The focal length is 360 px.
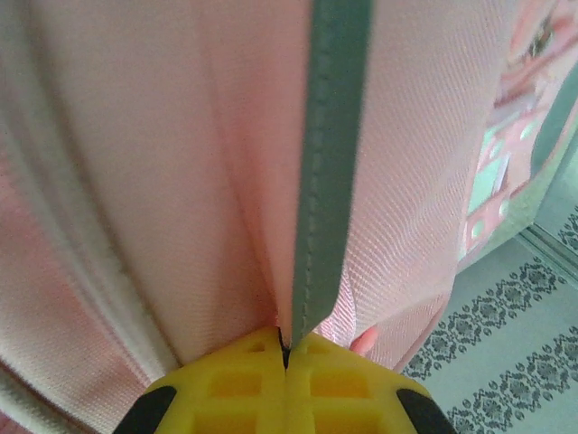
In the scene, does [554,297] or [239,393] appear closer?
[239,393]

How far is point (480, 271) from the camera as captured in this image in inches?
29.74

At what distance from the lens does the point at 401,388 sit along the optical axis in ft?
0.209

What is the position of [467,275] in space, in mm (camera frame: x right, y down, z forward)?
(397, 119, 759)

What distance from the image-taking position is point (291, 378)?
0.221ft

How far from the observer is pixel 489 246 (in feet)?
2.150

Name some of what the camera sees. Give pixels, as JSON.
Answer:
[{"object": "grey-green trim strip", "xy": [330, 163]}]

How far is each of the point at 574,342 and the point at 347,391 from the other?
0.793 meters

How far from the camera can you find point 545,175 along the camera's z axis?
0.547 m

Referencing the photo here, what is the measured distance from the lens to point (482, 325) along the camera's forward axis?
703 millimetres

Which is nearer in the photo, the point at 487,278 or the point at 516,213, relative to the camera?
the point at 516,213

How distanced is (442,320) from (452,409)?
16.4cm

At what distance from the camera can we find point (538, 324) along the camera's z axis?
2.209ft

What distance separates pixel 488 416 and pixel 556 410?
4.23 inches

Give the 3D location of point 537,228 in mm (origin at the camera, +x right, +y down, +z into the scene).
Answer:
(529, 17, 730)

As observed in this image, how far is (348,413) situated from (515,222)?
70.5 cm

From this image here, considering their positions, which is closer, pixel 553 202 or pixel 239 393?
pixel 239 393

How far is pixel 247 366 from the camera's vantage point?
0.238ft
